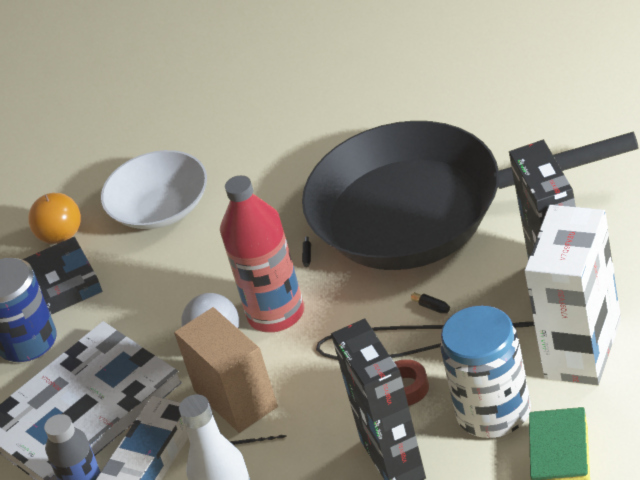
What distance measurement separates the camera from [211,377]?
2483 mm

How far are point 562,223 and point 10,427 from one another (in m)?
0.674

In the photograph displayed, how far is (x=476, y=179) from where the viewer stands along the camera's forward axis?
8.954 ft

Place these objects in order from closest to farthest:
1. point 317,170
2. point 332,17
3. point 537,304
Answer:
point 537,304 → point 317,170 → point 332,17

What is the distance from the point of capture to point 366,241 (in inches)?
106.08

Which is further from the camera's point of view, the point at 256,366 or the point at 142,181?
the point at 142,181

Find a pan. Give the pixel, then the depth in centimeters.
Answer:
(415, 191), 274.2 centimeters

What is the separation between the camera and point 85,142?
2940mm

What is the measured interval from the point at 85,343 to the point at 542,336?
55.6 centimetres

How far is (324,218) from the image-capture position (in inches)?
107.25

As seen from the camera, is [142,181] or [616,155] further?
[142,181]

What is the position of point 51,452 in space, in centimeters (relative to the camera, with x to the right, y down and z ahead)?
(-29.2, 23.1, 243.7)

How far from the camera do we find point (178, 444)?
98.66 inches

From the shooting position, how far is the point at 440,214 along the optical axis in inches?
106.43

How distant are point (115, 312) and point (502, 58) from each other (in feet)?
2.012

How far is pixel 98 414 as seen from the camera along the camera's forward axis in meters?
2.550

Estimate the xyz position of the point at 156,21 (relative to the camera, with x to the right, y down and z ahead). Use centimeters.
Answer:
(-22.6, -30.2, 310.0)

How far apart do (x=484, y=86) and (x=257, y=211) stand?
1.558 ft
